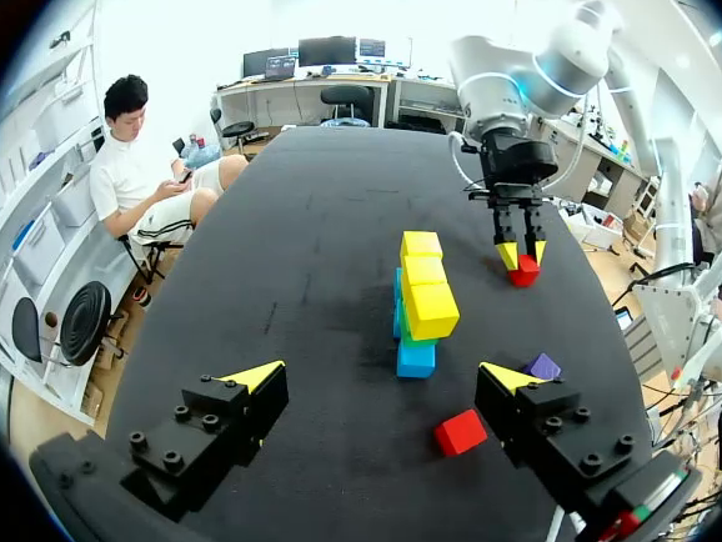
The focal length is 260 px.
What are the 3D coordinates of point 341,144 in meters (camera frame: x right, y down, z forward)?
(-0.051, -0.309, 0.590)

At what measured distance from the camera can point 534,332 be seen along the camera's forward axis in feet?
0.846

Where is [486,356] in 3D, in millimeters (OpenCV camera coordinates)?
(130, 90, 242)

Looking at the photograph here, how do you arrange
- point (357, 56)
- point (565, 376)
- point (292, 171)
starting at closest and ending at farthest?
point (565, 376)
point (292, 171)
point (357, 56)

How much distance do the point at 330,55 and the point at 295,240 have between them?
9.205 feet

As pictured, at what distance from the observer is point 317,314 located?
27.7cm

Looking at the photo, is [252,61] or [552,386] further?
[252,61]

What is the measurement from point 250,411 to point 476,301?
27.9 cm

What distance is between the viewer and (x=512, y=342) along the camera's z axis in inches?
9.89

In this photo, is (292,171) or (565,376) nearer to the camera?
(565,376)

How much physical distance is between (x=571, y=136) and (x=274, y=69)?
2697mm

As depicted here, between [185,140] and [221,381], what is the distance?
2.588 meters

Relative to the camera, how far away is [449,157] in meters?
0.566

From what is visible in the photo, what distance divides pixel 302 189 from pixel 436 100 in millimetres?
2690

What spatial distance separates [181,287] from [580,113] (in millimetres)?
2640

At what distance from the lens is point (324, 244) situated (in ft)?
1.148

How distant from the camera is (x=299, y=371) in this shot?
0.764 feet

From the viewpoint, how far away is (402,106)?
226.9 cm

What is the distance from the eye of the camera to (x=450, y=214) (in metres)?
0.406

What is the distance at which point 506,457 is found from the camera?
0.550 ft

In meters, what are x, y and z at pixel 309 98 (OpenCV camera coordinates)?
(-0.622, -1.946, 2.471)

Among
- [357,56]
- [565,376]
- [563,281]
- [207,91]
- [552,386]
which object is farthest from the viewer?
[357,56]

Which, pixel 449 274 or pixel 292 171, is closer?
pixel 449 274
